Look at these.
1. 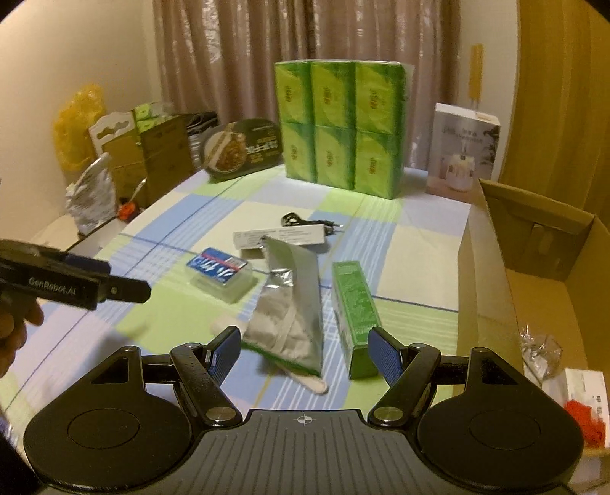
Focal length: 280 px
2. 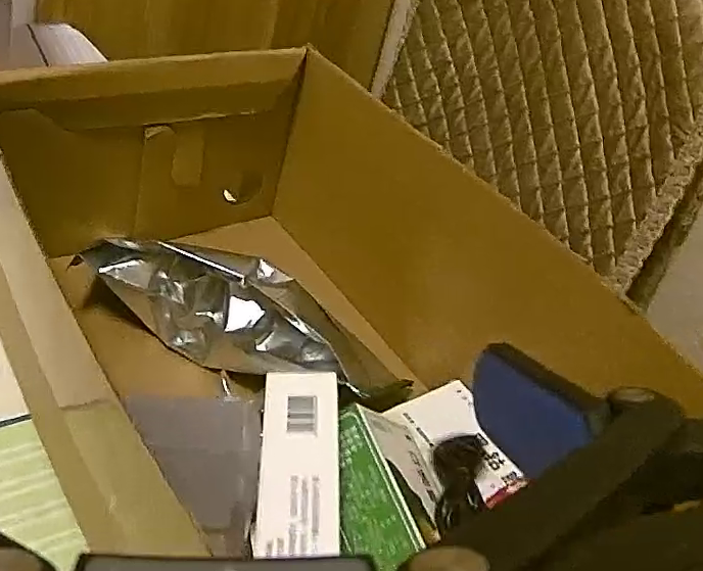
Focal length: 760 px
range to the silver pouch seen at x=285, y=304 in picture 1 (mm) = 270
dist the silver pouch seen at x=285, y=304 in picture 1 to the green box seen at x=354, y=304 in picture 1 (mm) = 65
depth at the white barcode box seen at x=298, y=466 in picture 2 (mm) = 252
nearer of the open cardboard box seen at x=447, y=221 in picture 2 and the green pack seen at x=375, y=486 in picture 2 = green pack
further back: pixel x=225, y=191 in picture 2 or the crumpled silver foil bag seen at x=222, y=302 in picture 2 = pixel x=225, y=191 in picture 2
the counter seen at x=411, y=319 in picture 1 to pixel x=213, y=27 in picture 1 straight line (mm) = 1795
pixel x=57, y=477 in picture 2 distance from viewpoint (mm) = 327
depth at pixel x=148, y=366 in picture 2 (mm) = 397
